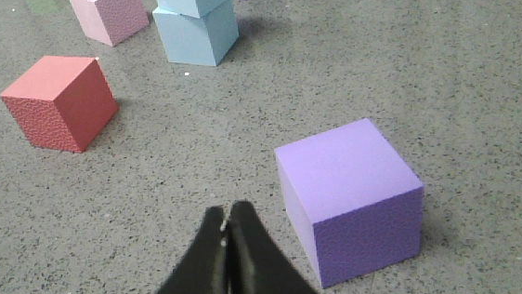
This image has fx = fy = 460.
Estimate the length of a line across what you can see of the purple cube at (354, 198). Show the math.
Physical size ≈ 8.3 cm
Edges: (331, 130), (379, 268)
Apparent size = √((379 - 331)² + (268 - 130)²) = 146 px
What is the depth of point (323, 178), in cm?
25.0
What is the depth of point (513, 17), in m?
0.433
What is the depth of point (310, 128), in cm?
37.1
